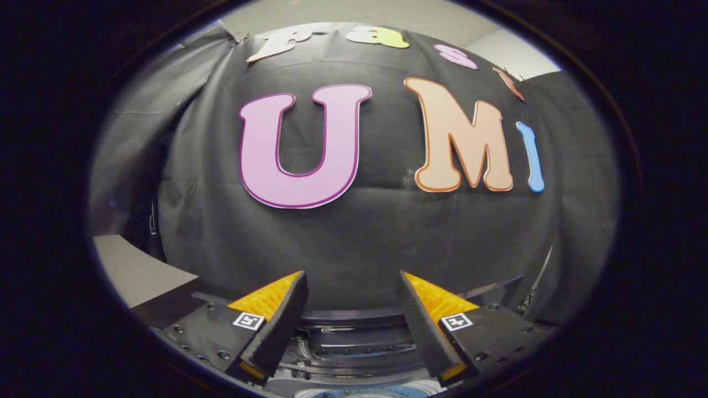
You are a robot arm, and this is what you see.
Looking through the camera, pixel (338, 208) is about 345 millimeters away.
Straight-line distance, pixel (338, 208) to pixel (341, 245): 84 millimeters.
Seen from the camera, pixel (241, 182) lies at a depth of 338 millimeters.
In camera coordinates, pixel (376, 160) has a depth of 344 millimeters.
